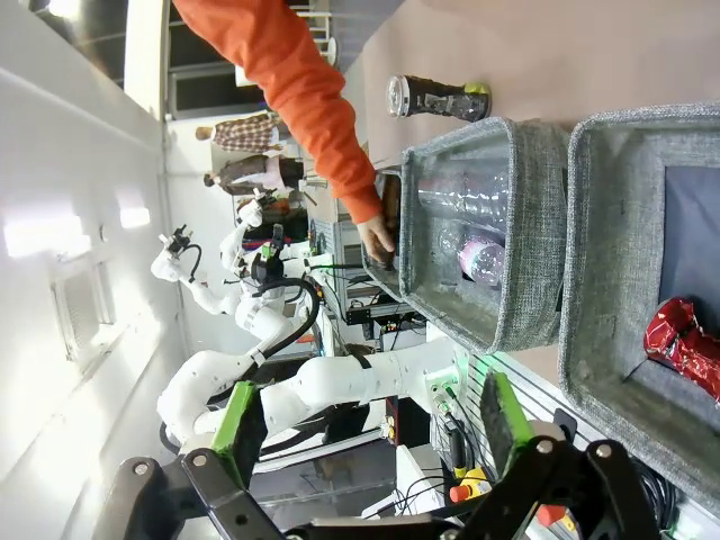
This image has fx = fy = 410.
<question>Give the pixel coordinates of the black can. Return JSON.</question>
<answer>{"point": [441, 100]}</answer>
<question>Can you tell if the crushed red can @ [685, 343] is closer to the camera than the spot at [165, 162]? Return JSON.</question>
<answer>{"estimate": true}</answer>
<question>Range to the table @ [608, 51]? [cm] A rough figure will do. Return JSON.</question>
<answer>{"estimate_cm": 28}</answer>
